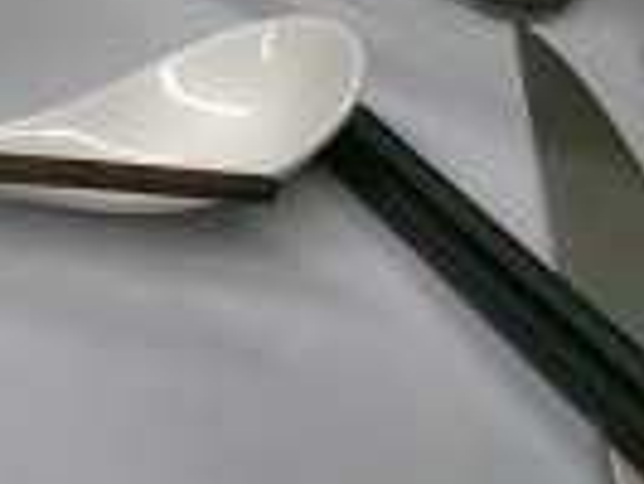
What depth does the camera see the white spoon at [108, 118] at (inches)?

The camera is 7.7in from the white spoon at [108, 118].

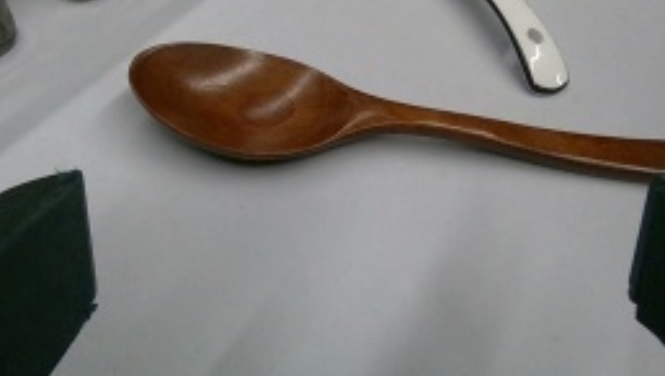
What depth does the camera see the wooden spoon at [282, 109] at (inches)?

The camera is 6.5in from the wooden spoon at [282, 109].

